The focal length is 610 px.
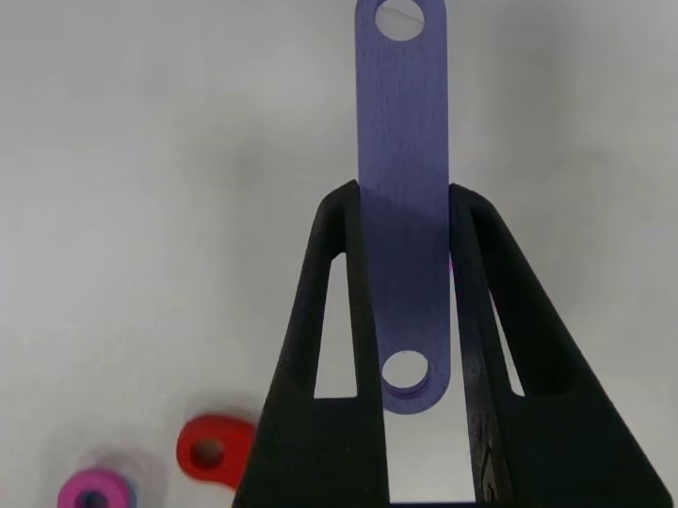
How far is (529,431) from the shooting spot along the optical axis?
2.92 inches

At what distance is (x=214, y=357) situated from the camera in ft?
0.60

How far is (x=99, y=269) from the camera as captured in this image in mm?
182

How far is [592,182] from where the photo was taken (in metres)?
0.18

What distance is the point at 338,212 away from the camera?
0.12m

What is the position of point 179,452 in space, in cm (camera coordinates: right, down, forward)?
(-4.6, 5.8, 18.1)

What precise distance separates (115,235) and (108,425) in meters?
0.06

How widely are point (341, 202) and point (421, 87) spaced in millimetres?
26

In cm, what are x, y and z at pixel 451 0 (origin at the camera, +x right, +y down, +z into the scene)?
(3.3, -7.5, 17.4)

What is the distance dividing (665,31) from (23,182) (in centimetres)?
19.6

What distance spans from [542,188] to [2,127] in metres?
0.16

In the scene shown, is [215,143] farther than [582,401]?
Yes

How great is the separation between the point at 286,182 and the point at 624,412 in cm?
12.5

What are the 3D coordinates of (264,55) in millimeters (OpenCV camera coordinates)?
(-22, -58, 176)

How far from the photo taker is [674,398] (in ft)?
0.61

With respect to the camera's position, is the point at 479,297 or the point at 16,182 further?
the point at 16,182

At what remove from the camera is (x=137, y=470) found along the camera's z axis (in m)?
0.19

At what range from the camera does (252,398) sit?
0.18 metres

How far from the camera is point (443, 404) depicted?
0.607 ft

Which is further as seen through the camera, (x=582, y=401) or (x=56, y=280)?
(x=56, y=280)
